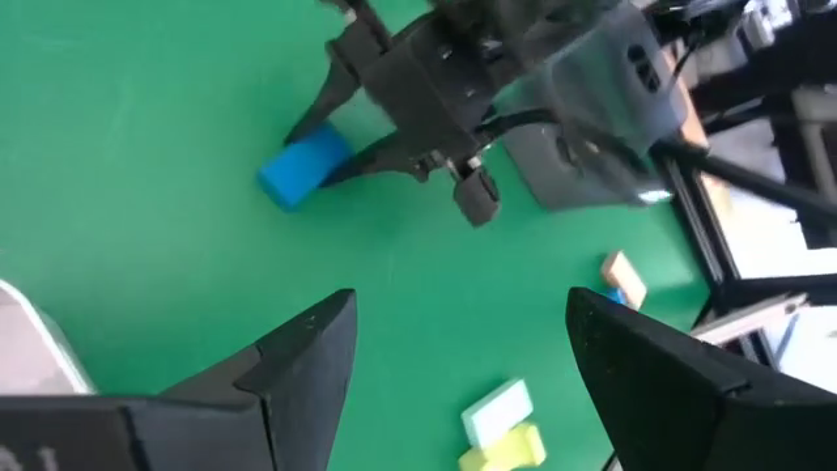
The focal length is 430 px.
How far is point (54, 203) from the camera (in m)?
0.22
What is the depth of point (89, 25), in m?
0.24
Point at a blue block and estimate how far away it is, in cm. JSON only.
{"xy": [292, 175], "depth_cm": 26.8}
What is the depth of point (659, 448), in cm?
7.1
